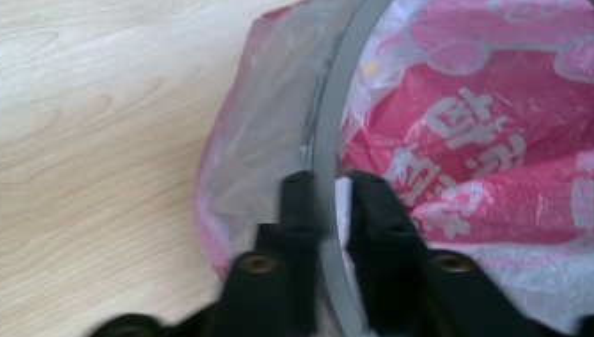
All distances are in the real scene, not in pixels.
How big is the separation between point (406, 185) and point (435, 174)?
0.021 meters

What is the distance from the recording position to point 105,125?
34.3 cm

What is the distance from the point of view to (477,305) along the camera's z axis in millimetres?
60

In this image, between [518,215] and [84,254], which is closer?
[518,215]

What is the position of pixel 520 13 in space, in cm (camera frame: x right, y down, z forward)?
(11.2, -7.8, 19.5)

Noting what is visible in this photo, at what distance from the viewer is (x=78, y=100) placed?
337mm

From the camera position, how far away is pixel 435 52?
8.65 inches

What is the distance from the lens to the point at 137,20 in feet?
1.155

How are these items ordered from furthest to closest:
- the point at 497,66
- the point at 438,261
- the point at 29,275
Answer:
the point at 29,275 → the point at 497,66 → the point at 438,261

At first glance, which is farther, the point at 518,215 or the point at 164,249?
the point at 164,249

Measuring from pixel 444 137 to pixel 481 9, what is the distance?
8.8 cm

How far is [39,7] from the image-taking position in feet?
1.077

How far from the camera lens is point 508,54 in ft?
0.704

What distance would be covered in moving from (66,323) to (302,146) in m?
0.326

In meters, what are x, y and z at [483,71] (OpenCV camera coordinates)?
(0.108, -0.056, 0.226)

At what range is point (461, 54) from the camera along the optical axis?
22.0 cm

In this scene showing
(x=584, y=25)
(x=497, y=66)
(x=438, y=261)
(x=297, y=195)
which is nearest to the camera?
(x=438, y=261)

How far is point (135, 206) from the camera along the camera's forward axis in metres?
0.349

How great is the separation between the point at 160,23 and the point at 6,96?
0.470ft

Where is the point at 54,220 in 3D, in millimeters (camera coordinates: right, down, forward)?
(-211, 46, 329)

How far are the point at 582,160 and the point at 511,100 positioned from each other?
5.1 centimetres

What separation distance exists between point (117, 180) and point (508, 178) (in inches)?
12.25

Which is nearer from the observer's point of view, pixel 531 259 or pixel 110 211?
pixel 531 259
